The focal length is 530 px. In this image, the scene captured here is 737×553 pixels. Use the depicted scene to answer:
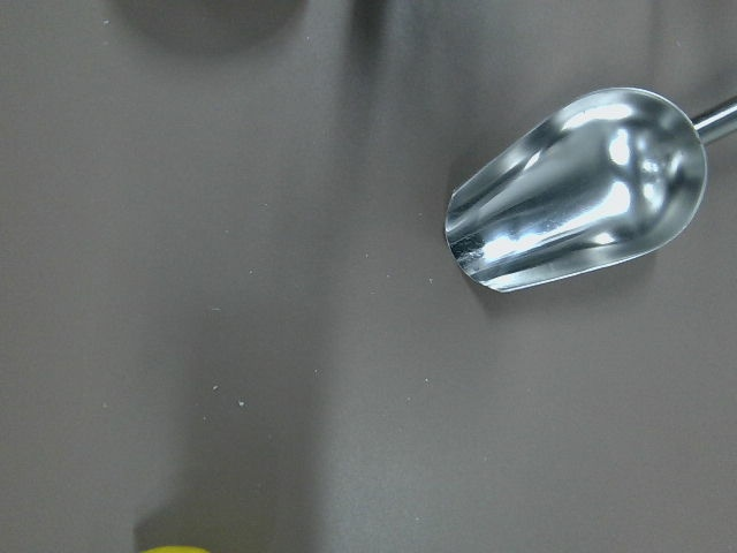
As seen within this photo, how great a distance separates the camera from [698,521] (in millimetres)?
337

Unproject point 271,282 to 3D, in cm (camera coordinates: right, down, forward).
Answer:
(-6.3, 0.5, 34.0)

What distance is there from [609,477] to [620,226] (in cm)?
15.9

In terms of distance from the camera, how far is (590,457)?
338 mm

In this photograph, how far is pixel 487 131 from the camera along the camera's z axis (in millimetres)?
345

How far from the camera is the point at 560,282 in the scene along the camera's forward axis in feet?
1.12

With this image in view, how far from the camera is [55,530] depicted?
33.3cm

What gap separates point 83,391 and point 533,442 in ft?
0.94

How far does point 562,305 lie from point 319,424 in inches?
6.79

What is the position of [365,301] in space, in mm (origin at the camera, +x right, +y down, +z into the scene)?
(-3, 17, 340)

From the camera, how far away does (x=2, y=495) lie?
0.33 meters

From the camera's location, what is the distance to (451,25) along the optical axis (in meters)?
0.35

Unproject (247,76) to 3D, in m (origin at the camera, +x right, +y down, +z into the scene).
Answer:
(-0.080, -0.128, 0.345)

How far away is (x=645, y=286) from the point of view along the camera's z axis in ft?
1.12

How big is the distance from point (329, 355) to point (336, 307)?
31mm

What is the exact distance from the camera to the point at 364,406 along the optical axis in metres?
0.34

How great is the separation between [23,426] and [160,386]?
90 millimetres

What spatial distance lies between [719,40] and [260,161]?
31.1 cm
